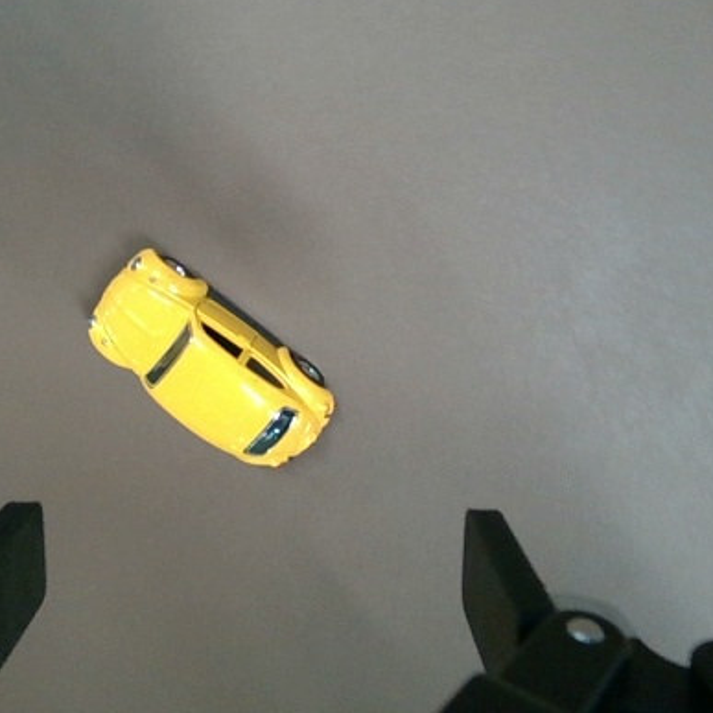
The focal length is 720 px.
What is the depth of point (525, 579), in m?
0.120
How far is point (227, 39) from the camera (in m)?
0.277
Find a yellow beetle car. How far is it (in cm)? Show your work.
Location: (227, 380)
Edges: (108, 285), (312, 444)
Span in the image = √((312 − 108)² + (444 − 285)²) = 259 px
Actual span ≈ 10.3 cm
Depth = focal length × actual span ÷ span in the image = 720 × 10.3 ÷ 259 = 28.6 cm
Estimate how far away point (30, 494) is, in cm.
32.4
